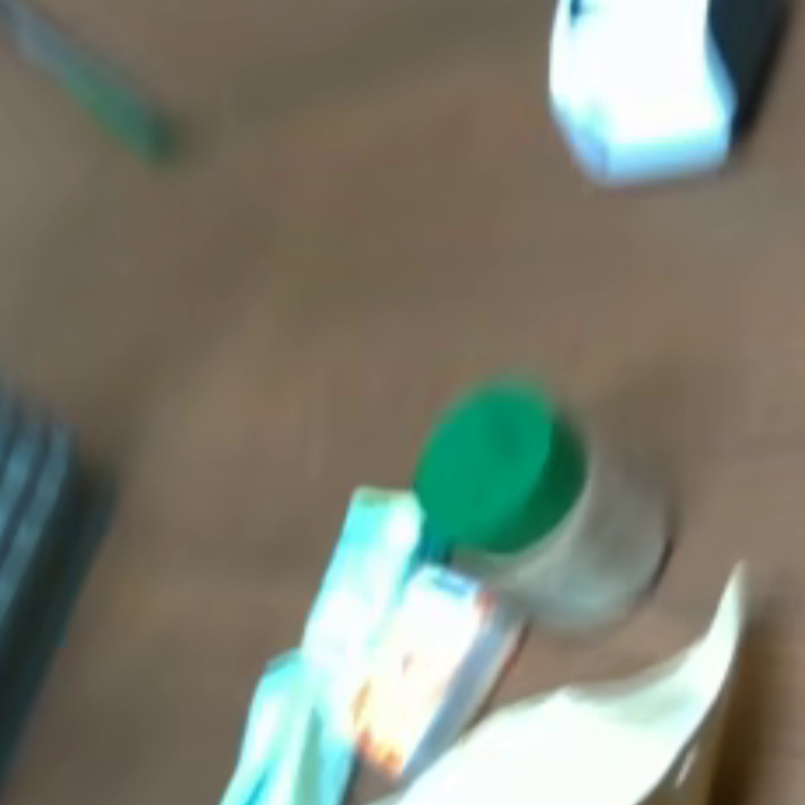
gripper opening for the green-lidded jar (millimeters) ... 65
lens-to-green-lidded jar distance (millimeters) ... 395
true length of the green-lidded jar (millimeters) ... 102
